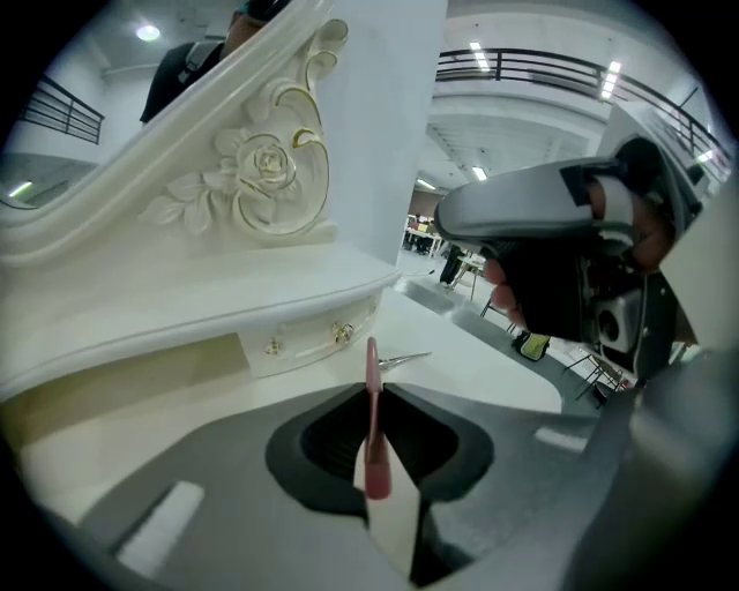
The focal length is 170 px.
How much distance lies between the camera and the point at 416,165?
0.399 meters

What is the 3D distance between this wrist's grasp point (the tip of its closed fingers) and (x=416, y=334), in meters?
0.159

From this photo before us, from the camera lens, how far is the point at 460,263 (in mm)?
3058

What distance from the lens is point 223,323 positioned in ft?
0.286

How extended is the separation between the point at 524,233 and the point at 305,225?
0.228 meters

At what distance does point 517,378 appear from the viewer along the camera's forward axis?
0.203 meters

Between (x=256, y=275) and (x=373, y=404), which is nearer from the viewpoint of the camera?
(x=373, y=404)

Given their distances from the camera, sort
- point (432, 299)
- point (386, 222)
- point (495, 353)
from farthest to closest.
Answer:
point (432, 299) > point (386, 222) > point (495, 353)

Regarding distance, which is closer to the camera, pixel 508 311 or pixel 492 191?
pixel 492 191

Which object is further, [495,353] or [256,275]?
[495,353]

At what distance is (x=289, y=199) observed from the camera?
0.595 ft

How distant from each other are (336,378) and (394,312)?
0.163 metres

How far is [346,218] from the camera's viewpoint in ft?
1.066

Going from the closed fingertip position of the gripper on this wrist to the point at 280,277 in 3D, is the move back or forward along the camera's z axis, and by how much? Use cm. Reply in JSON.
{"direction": "forward", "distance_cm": 3.1}

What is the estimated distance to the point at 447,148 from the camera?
2551mm

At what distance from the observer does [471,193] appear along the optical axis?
0.070m

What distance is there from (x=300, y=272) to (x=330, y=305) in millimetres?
50

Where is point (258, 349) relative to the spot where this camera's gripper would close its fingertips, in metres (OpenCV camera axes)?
(-0.102, -0.010, 0.018)

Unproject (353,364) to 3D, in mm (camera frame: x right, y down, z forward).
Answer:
(-19, 75, 187)

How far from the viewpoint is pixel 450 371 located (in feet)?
0.664

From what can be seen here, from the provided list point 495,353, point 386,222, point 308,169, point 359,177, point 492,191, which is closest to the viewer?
point 492,191

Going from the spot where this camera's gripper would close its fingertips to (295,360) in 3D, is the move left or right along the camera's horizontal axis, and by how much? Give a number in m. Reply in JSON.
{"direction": "left", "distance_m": 0.082}

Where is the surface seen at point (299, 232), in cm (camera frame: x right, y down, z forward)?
(-9.4, -8.6, 21.2)

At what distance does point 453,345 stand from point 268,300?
25.0 centimetres

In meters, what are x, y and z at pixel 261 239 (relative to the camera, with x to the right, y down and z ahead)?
(-0.131, -0.070, 0.183)

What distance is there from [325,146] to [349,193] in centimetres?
13.0

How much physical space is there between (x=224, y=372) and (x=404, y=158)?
525mm
